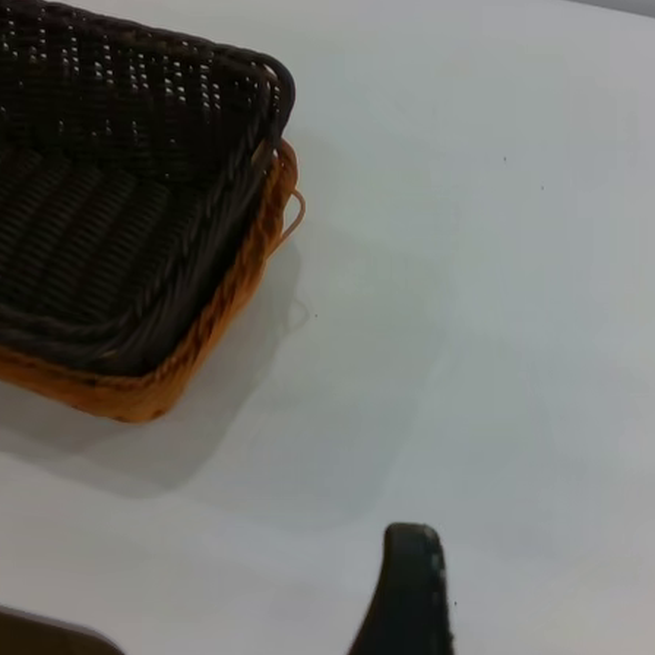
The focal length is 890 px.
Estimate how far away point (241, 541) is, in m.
0.49
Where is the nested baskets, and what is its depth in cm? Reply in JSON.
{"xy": [53, 220], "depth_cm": 54.4}
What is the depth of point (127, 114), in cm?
52.9
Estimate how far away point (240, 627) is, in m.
0.46
